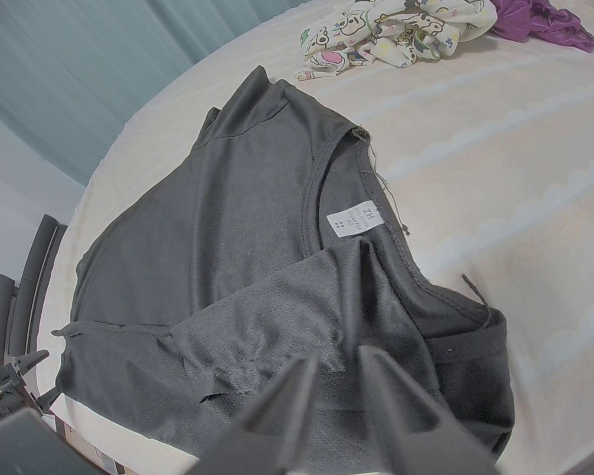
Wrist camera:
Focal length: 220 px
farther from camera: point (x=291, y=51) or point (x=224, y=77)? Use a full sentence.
Of point (x=291, y=51) and point (x=224, y=77), the one sitting further away is point (x=224, y=77).

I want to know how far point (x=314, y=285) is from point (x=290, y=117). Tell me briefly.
Straight-line distance, point (x=314, y=285) to point (x=290, y=117): 0.192 meters.

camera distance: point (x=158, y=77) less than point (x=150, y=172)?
No.

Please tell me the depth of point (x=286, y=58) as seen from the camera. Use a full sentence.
Measured from the camera, point (x=286, y=58) is 0.364 meters away.

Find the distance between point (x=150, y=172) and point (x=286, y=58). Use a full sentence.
The straight-line distance between point (x=150, y=172) and point (x=286, y=58) is 0.341 meters.

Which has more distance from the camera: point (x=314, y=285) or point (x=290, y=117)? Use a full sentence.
Of point (x=290, y=117) and point (x=314, y=285), the one farther from the camera is point (x=290, y=117).

